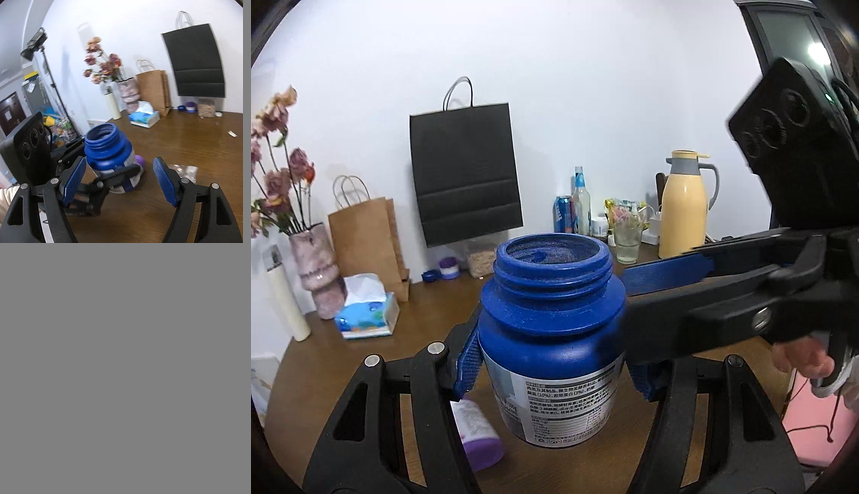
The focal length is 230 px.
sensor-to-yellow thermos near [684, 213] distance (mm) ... 543
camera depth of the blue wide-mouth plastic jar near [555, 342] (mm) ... 68
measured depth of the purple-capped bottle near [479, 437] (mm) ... 149
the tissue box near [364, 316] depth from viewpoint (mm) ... 338
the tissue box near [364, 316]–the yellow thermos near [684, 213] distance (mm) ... 780
